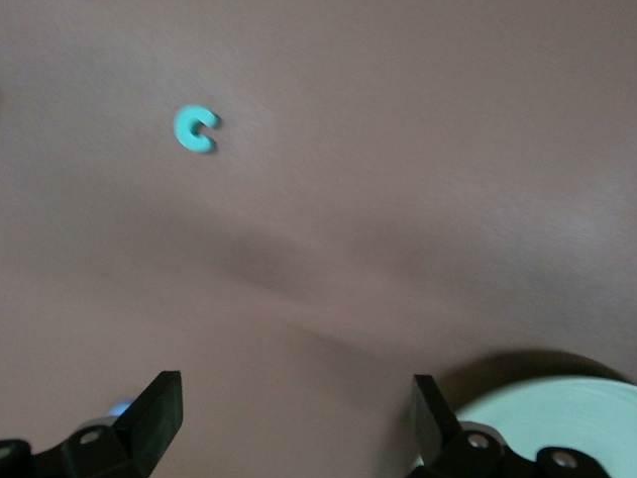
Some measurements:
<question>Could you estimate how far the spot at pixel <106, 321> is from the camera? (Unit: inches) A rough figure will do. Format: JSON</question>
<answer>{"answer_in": 10}</answer>
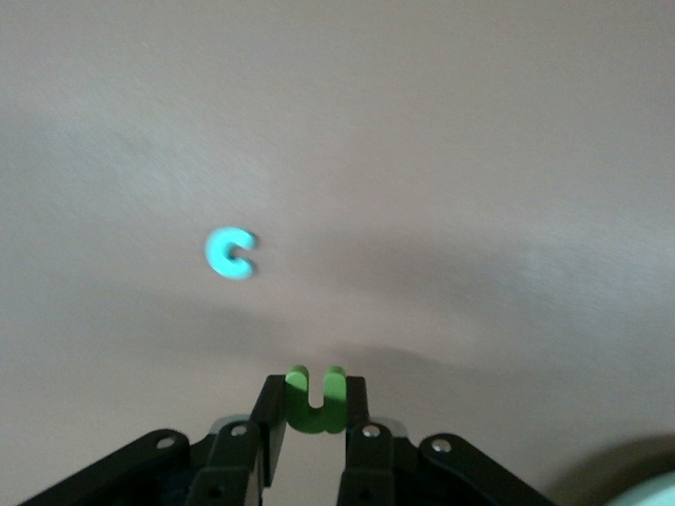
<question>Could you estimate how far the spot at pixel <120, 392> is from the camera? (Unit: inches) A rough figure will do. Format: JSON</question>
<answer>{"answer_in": 9}</answer>
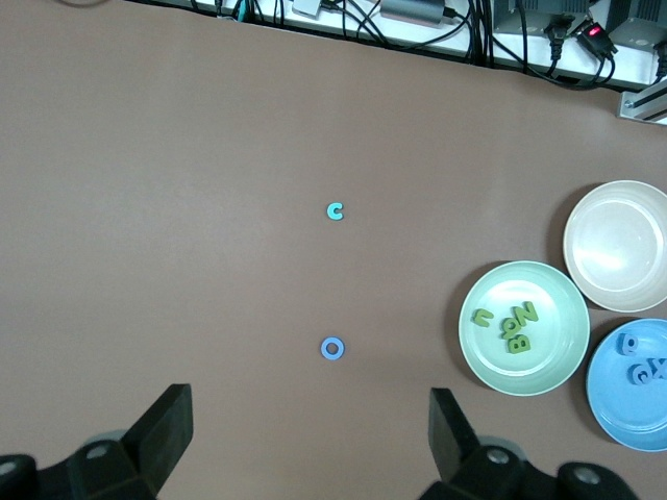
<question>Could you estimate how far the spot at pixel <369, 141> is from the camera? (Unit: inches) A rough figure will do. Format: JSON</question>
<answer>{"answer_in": 24}</answer>
